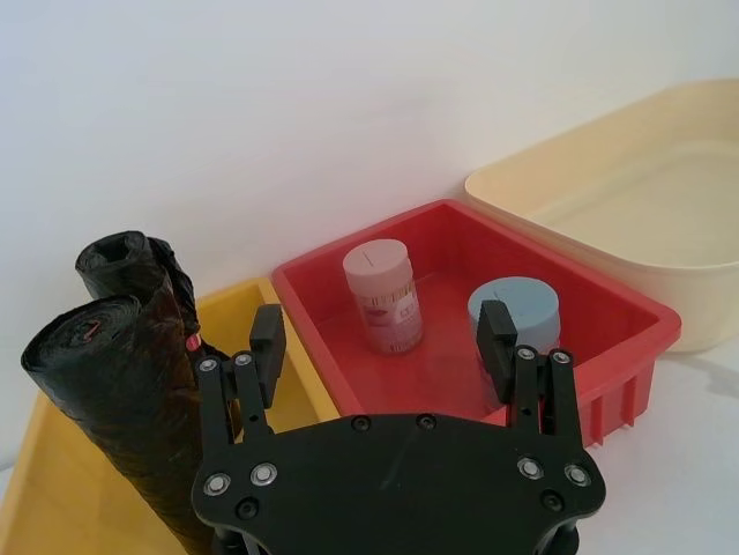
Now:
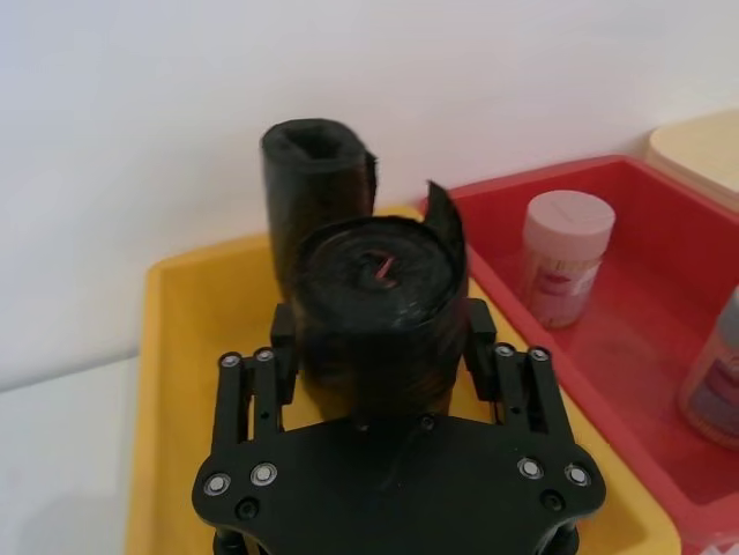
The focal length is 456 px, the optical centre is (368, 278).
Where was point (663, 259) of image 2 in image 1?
[485, 277]
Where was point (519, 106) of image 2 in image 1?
[335, 181]
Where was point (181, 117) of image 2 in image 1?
[40, 249]
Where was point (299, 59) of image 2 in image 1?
[128, 189]
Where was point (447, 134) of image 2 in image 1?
[276, 215]
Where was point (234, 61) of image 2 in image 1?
[74, 201]
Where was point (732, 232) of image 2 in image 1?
[510, 247]
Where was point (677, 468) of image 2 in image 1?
hidden
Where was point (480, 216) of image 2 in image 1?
[328, 273]
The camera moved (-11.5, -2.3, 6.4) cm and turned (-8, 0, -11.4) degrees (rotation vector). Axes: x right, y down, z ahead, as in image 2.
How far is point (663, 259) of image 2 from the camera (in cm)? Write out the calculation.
In image 1: (485, 277)
Lens distortion: small
With the camera's turn undone = (485, 277) rotated by (8, 0, 11.4) degrees = (490, 237)
Parallax in x = 490 - 663 = -173 px
Pixels from centre = 490 - 368 = 122 px
Depth = (focal length * move right - pixels from centre * move ahead) / parallax = (456 * (-11.5) - 122 * 6.4) / (-173) = (-5244 - 780.8) / (-173) = -6024.8 / (-173) = 34.8 cm
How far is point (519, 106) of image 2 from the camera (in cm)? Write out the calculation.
In image 1: (335, 181)
Lens distortion: small
With the camera's turn undone = (335, 181) rotated by (8, 0, 11.4) degrees = (361, 107)
Parallax in x = 361 - 519 = -158 px
Pixels from centre = 361 - 368 = -7 px
Depth = (focal length * move right - pixels from centre * move ahead) / parallax = (456 * (-11.5) - (-7) * 6.4) / (-158) = (-5244 - (-44.8)) / (-158) = -5199.2 / (-158) = 32.9 cm
